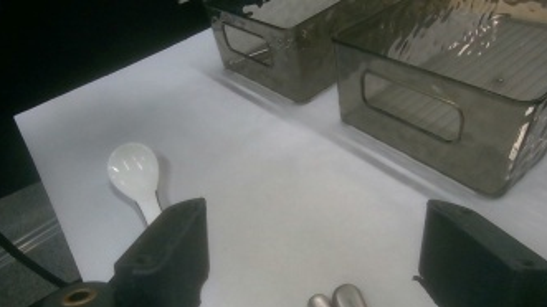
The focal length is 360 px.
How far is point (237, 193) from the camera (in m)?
0.288
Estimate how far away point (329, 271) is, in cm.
22.6
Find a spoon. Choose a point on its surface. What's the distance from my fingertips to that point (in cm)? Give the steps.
Where the fingertips would meet: pixel (310, 219), depth ≈ 11.2 cm
Spoon: pixel (134, 169), depth ≈ 31.1 cm
Forward = object depth − fingertip depth = 31.1 − 11.2 = 19.9 cm
Right of the fingertips ≈ -13.7 cm
Down from the fingertips ≈ -3.2 cm
Total distance = √(forward² + right² + down²) = √(19.9² + (-13.7)² + (-3.2)²) = 24.4 cm
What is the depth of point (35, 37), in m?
0.982
